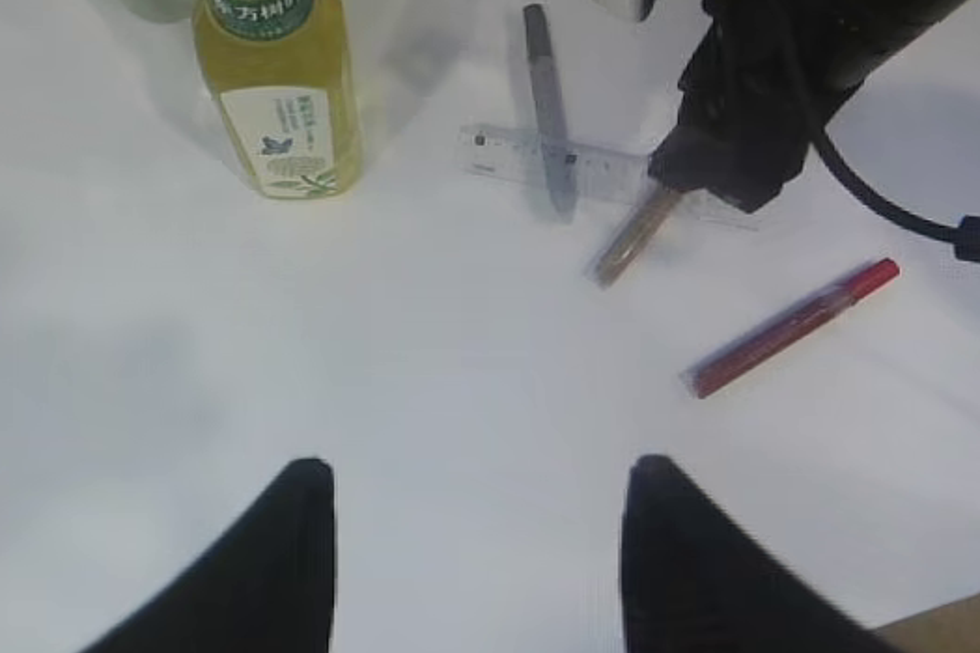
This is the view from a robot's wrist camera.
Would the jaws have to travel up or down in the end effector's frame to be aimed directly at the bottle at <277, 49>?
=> up
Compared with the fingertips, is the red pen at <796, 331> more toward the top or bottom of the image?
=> top
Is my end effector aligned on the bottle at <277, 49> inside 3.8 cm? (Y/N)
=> N
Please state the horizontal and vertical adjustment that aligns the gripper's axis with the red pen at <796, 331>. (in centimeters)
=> 16.8 cm right, 12.3 cm down
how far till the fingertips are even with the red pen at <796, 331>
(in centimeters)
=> approx. 33.5 cm
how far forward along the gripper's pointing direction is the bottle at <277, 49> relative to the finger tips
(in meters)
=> approx. 0.266 m
